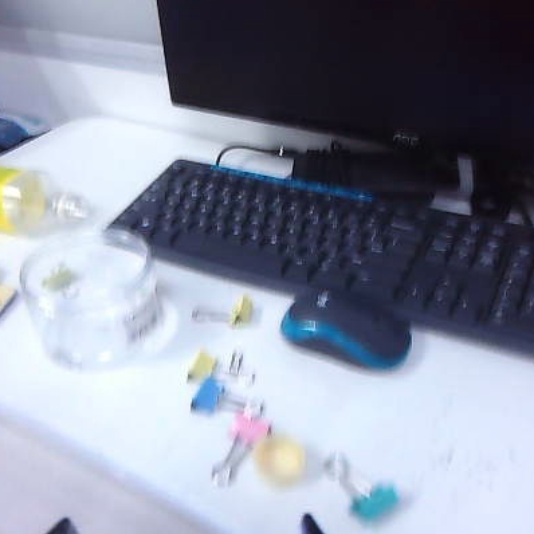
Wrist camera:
Question: Looking at this picture, how long is the mouse at (340, 325) in cm? Digits only.
Answer: 9

Question: Before I do anything, I need to know how wide the mouse at (340, 325) is. [cm] Digits only.
Answer: 5

